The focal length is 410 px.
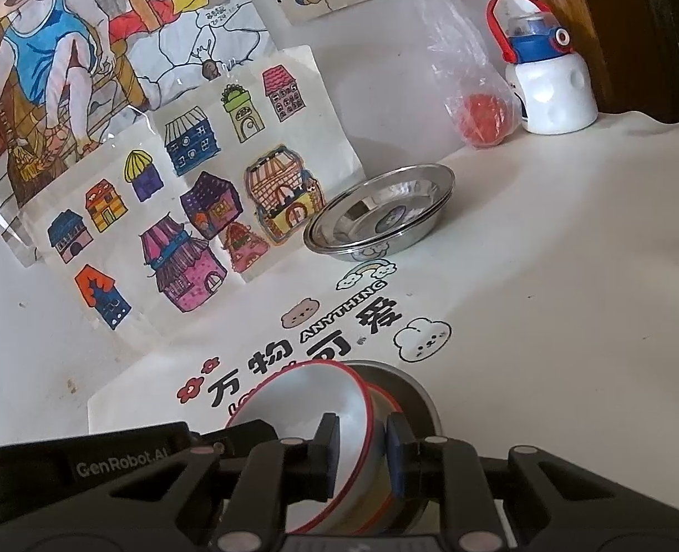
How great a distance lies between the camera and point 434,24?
0.421 metres

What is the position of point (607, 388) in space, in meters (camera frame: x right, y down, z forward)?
(0.144, 0.057, 0.180)

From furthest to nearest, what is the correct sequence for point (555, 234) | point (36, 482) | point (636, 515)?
point (555, 234) → point (36, 482) → point (636, 515)

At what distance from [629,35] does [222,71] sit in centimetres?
59.2

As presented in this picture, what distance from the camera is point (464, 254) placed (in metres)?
0.338

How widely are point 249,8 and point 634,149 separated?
45.3 cm

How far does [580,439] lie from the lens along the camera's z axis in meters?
0.167

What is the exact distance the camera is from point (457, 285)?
0.311 meters

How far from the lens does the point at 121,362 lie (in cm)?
45.4

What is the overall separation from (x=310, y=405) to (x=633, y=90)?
0.655 m

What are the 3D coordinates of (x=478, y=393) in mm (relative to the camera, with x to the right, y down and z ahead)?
(81, 67, 222)

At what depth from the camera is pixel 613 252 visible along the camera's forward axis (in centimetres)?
25.5

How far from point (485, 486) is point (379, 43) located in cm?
52.0

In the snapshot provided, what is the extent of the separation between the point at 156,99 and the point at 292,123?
0.161 m

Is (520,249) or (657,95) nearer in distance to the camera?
(520,249)

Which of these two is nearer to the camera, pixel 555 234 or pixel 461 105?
pixel 555 234

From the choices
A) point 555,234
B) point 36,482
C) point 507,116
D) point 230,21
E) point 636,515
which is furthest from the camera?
point 507,116

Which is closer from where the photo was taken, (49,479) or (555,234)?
(49,479)

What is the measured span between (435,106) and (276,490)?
54.6 cm

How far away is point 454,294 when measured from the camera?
304 mm

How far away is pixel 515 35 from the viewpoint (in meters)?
0.414

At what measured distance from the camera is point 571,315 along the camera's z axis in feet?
0.761

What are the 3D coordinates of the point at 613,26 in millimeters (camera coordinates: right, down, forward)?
(387, -384, 419)
